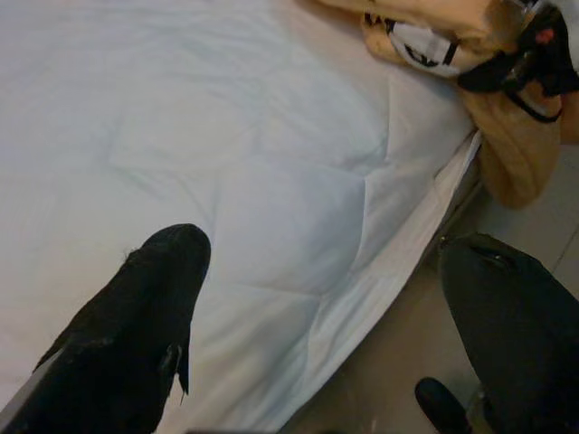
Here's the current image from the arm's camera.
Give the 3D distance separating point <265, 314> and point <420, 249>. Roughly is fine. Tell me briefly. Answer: Point <265, 314> and point <420, 249> are 166 mm apart.
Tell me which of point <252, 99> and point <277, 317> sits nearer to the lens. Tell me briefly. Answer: Depth-wise, of point <252, 99> and point <277, 317>, the nearer is point <277, 317>.
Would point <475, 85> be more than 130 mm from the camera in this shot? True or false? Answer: True.
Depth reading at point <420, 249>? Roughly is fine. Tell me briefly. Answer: The range from the camera to point <420, 249> is 346 mm.
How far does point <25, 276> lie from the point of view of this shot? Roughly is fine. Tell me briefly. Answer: The distance from the camera to point <25, 276> is 245 mm.
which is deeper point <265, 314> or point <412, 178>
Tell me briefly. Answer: From the camera's viewpoint, the farther of point <265, 314> and point <412, 178> is point <412, 178>.
